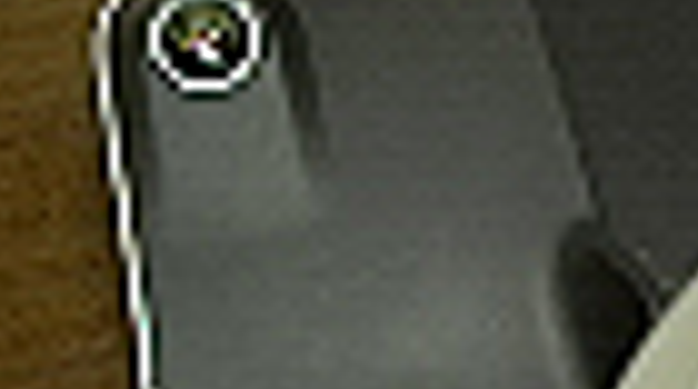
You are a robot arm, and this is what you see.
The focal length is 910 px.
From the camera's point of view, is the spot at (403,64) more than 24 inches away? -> Nope.
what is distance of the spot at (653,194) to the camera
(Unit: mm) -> ~482 millimetres.
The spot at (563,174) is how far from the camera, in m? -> ~0.451 metres.
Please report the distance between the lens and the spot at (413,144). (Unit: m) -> ~0.455 metres.
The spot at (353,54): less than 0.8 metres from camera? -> Yep.
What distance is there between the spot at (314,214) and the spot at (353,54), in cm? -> ~8.8 centimetres.
